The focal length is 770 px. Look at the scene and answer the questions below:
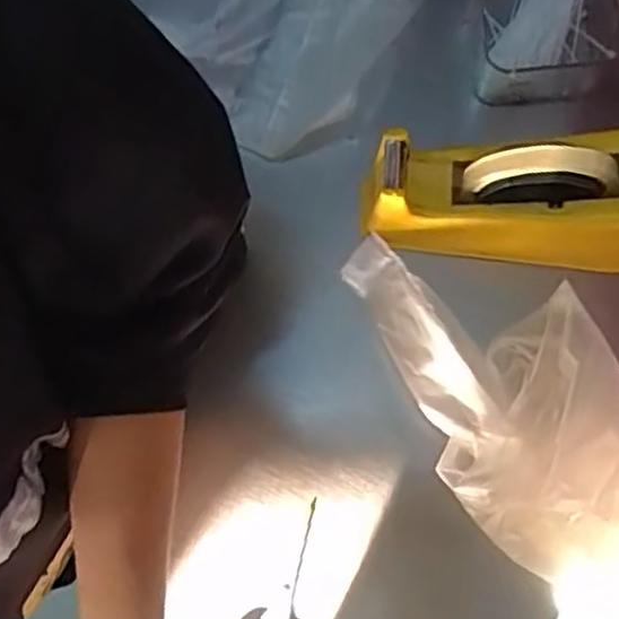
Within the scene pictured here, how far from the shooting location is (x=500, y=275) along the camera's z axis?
54.6 cm

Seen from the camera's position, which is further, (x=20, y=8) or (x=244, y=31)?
(x=244, y=31)

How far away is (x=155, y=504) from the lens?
14.70 inches

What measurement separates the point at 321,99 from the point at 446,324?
183mm

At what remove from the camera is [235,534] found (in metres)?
0.62

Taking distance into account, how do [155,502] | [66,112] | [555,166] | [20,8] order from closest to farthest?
1. [20,8]
2. [66,112]
3. [155,502]
4. [555,166]

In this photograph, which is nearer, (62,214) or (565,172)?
(62,214)

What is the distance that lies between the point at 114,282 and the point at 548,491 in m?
0.25

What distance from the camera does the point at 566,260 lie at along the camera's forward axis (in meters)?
0.51

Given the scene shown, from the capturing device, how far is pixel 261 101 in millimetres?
551

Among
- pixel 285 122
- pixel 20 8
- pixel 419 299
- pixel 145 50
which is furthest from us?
pixel 285 122

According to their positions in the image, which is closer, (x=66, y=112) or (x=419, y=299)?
(x=66, y=112)

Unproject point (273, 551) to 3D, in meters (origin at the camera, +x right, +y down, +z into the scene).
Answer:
(-0.028, 0.189, 0.607)

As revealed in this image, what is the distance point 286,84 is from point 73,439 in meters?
0.30

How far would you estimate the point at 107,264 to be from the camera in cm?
30.5

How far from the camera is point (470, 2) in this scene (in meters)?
0.56

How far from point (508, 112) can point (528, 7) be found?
92 millimetres

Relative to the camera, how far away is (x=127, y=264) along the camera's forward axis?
31.1 cm

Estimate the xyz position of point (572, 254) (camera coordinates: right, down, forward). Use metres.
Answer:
(0.172, -0.036, 0.497)

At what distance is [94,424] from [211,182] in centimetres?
13.6

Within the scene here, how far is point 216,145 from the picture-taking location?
33.6 cm

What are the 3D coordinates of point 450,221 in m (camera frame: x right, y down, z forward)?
(0.091, -0.057, 0.490)

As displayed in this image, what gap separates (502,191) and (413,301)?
3.53 inches
